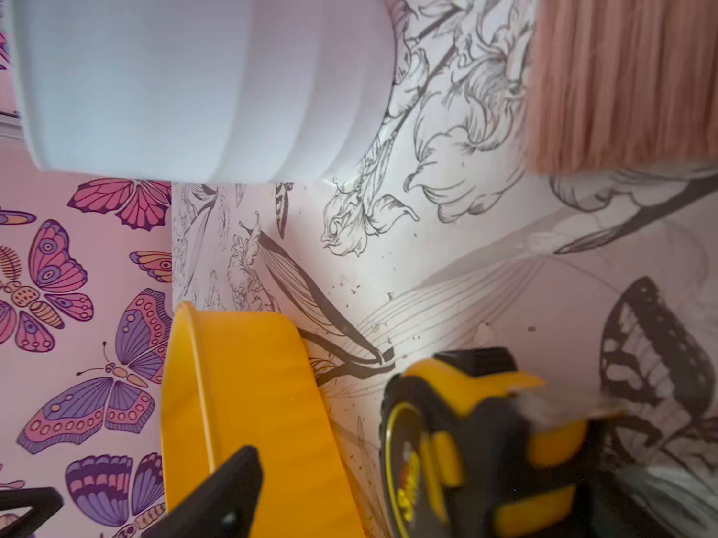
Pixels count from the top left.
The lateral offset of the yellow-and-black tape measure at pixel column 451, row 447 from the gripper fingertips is 10 mm right.
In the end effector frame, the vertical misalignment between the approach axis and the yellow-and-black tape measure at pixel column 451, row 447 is 24 mm up.
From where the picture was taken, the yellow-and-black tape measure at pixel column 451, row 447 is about 72 mm away.
